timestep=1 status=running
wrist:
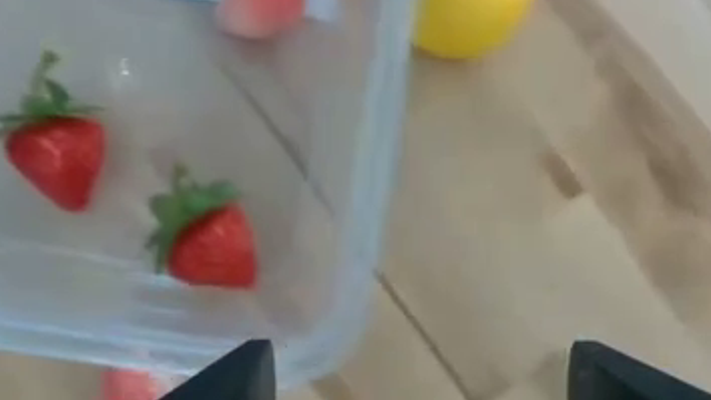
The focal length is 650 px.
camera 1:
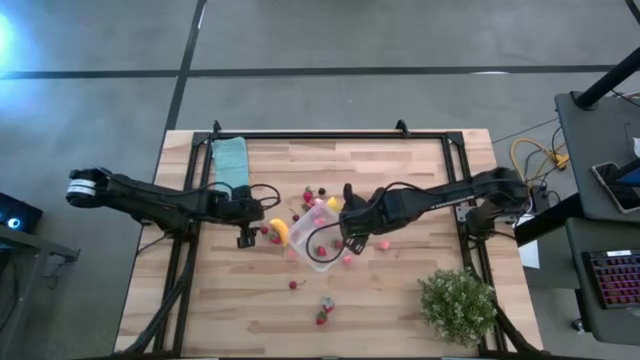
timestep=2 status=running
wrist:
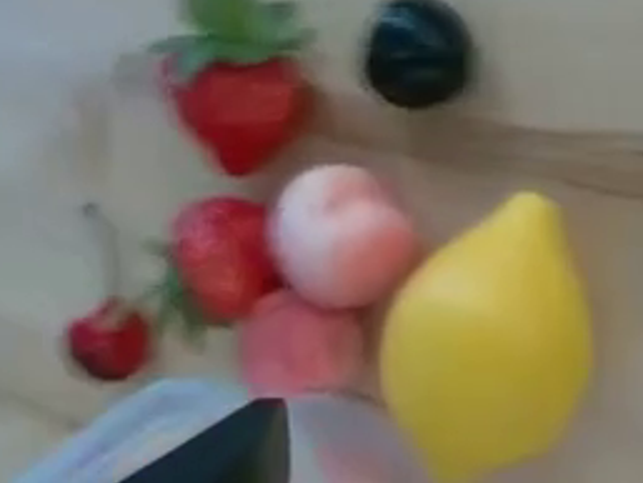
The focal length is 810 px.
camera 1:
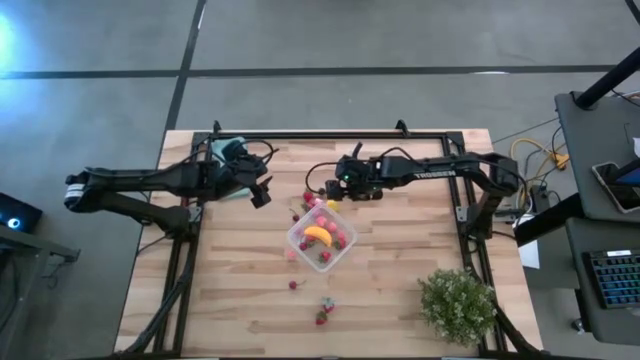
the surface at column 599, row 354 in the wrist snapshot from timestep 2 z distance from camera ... 17.7 cm
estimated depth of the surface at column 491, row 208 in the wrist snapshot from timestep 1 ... 25.6 cm
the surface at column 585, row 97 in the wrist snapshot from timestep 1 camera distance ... 26.3 cm
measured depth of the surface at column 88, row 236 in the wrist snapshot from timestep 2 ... 26.4 cm
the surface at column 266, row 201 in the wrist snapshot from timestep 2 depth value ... 22.4 cm
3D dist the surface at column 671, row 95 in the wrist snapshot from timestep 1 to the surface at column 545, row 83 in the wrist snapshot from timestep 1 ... 5.3 cm
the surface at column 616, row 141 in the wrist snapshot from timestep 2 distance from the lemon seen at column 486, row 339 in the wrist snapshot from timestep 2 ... 5.4 cm
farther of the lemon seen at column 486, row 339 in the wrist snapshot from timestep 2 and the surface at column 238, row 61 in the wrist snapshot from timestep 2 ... the surface at column 238, row 61 in the wrist snapshot from timestep 2
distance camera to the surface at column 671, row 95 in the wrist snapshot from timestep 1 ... 26.5 cm
